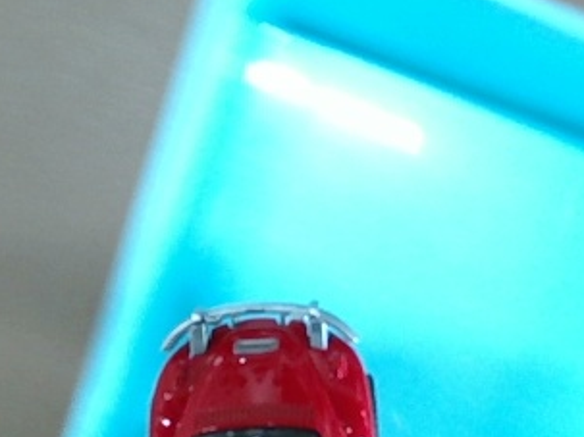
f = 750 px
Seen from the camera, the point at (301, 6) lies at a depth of 0.30 m.
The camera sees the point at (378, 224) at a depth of 0.32 m.
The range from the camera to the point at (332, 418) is 0.14 m.
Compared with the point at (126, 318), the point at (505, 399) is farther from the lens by 0.08 m.
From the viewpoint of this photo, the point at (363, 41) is 0.31 m away.
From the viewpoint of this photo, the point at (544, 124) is 0.32 m away.
